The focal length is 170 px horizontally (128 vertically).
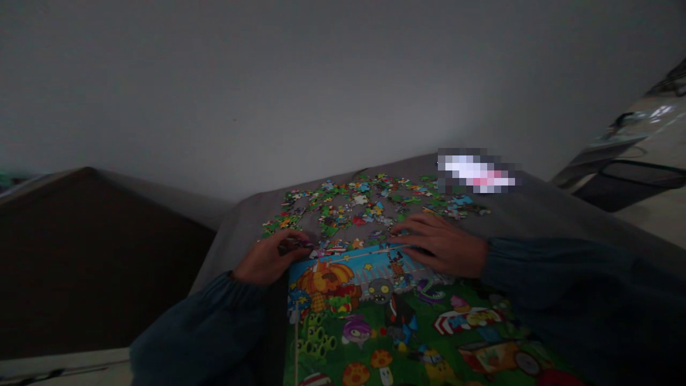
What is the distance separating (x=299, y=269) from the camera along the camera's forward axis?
287mm

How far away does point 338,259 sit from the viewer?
0.29 meters

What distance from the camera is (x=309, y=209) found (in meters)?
0.40

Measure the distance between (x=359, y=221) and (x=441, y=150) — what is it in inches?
12.52

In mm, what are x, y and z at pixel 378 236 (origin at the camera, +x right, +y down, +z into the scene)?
(55, 105, 314)

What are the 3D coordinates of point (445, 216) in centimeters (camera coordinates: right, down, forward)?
(18.2, 5.7, 32.1)

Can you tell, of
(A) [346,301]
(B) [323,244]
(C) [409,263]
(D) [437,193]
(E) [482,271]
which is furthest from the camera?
(D) [437,193]

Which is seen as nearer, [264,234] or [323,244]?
[323,244]

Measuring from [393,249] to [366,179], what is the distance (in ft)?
0.78

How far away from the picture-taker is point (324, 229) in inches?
13.82

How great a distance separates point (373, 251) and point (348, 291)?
0.275 feet

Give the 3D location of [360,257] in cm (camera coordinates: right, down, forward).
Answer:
(2.1, 14.2, 28.7)

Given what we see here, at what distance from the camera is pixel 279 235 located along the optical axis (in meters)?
0.27

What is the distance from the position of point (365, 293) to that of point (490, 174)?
1.230 feet

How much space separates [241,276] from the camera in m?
0.22

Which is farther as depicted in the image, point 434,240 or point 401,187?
point 401,187

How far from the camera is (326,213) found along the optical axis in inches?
14.95

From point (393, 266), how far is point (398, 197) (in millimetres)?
185

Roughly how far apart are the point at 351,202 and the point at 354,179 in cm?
10.0

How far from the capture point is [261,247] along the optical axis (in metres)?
0.25

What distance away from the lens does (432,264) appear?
0.23 meters

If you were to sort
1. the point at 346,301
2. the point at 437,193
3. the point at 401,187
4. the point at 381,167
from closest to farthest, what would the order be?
the point at 346,301, the point at 437,193, the point at 401,187, the point at 381,167

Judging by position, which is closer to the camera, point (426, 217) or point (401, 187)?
point (426, 217)
